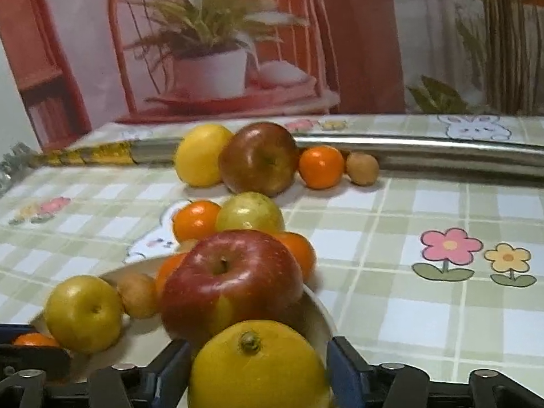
First claim: the red-brown apple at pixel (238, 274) is closer to the camera than the lemon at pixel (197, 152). Second claim: the lemon is closer to the camera than the red-brown apple. Which should be accepted, the second claim or the first claim? Answer: the first claim
Suppose a tracker confused the two and placed the red-brown apple at the small orange at pixel (321, 166)'s location. In the image, is its error toward the left or right? Answer: right
Suppose one were moved onto the camera's line of sight to the other, both keeping their distances. Which of the red-brown apple or the small orange at pixel (321, 166) would do the blocking? Answer: the red-brown apple
From the camera's view, does putting your hand on the left side of the red-brown apple and pushing move the red-brown apple toward the small orange at pixel (321, 166)? Answer: yes
In a top-to-bottom list of what's in the photo, would the red-brown apple be placed after the lemon? Answer: yes
Suppose the image is mirrored top-to-bottom; is the small orange at pixel (321, 166) then positioned lower in it than the red-brown apple? Answer: yes
